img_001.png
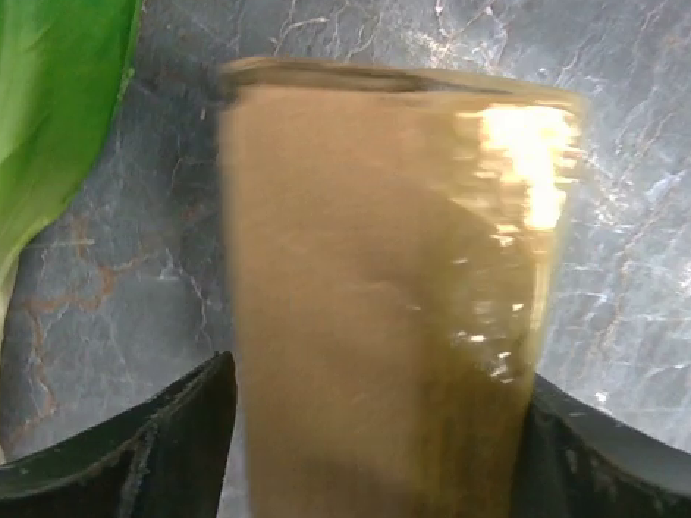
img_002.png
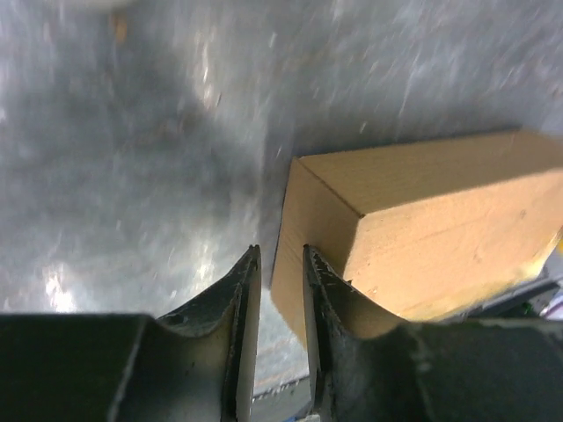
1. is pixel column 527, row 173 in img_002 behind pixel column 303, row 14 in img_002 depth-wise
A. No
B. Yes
B
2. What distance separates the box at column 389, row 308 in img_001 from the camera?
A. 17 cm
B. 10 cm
B
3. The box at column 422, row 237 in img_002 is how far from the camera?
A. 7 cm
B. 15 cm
B
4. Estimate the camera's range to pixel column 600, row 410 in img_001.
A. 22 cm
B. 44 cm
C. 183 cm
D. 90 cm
A
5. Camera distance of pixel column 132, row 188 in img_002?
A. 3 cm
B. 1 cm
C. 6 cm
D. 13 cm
D
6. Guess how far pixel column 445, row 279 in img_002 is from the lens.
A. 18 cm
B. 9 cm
A
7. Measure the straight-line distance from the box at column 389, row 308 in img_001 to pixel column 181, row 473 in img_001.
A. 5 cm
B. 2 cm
A
